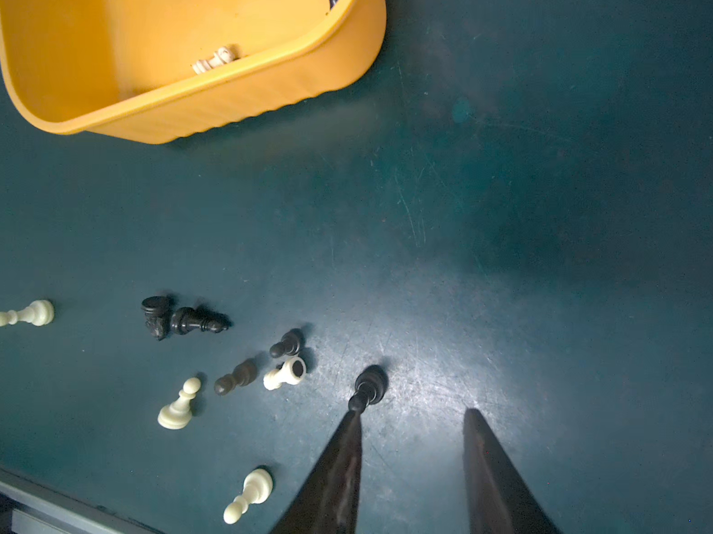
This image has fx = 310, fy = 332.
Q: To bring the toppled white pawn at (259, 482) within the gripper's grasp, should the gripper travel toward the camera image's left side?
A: yes
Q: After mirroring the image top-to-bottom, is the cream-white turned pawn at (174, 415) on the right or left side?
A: left
